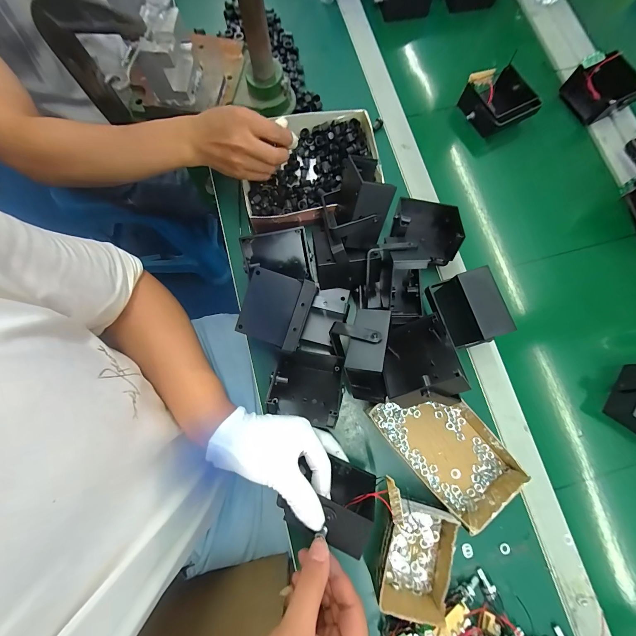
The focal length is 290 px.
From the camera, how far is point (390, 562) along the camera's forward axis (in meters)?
0.346

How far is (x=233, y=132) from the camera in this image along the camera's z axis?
34.4cm

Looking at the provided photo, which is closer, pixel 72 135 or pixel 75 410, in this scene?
pixel 75 410

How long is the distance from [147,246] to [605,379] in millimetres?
1179

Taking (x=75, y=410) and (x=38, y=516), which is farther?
(x=75, y=410)

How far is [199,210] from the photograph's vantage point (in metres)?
0.749

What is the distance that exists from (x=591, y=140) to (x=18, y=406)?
2.642 ft

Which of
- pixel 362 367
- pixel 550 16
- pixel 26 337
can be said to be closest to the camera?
pixel 26 337

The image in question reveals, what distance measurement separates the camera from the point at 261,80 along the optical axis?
431 mm

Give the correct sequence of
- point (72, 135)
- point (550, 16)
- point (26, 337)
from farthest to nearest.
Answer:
point (550, 16) → point (72, 135) → point (26, 337)

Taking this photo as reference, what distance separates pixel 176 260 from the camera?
103.3 cm

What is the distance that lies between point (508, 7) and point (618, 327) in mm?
654

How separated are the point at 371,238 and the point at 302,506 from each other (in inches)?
11.59

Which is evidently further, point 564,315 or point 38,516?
point 564,315

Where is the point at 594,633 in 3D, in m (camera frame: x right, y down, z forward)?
(0.319, 0.364, 0.333)

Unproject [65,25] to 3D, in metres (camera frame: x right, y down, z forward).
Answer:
(-0.318, -0.369, 0.363)

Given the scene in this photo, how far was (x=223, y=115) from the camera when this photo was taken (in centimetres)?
33.8

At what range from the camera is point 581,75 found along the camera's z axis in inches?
18.89

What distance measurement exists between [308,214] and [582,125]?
51.1cm

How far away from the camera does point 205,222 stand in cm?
91.8

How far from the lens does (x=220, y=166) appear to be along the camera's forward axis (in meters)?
0.383

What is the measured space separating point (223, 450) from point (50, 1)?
551 millimetres

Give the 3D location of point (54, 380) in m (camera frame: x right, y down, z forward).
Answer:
(-0.176, 0.042, 0.193)
